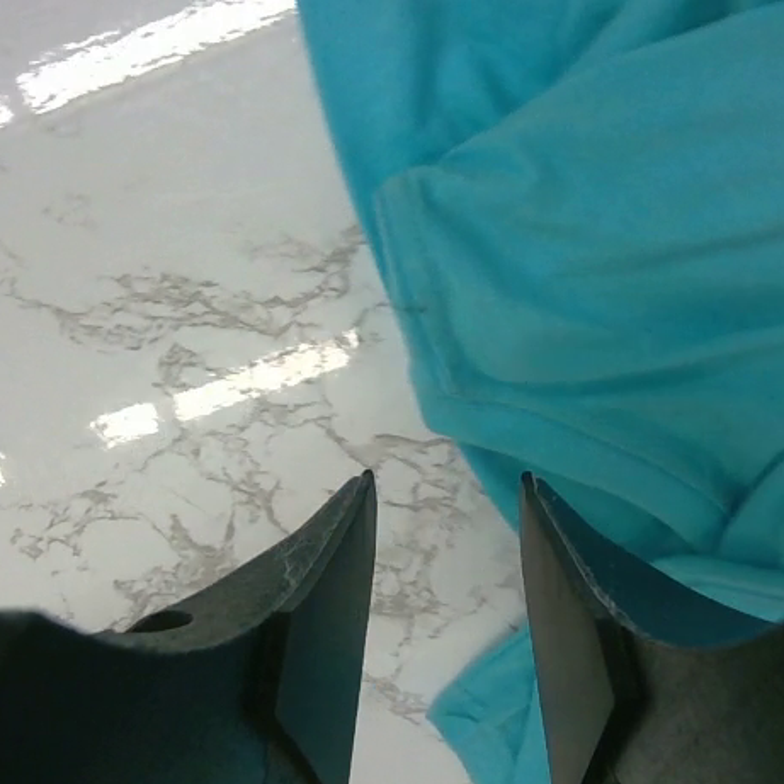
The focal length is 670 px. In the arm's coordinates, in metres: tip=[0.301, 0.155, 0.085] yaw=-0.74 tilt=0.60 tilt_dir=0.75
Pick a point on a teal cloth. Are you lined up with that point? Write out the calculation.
Teal cloth: pixel (682, 233)
Where the gripper would land if it went straight down: (435, 423)
Gap right in the picture: about 0.065 m
Gap up in the picture: about 0.058 m
Picture right, in the arm's axes = (cos(yaw), sin(yaw)) = (cos(-0.74), sin(-0.74)) = (0.738, -0.674)
Picture up, in the arm's axes = (-sin(yaw), cos(yaw)) = (0.674, 0.738)
Move = gap right * picture right + gap up * picture up = 0.065 * (0.738, -0.674) + 0.058 * (0.674, 0.738) = (0.087, -0.001) m
Target = tip + move = (0.301, 0.155) + (0.087, -0.001) = (0.388, 0.154) m
Length of the move = sqrt(0.087^2 + (-0.001)^2) = 0.087 m
Lined up (within 0.02 m)? 0.087 >= 0.02, so no
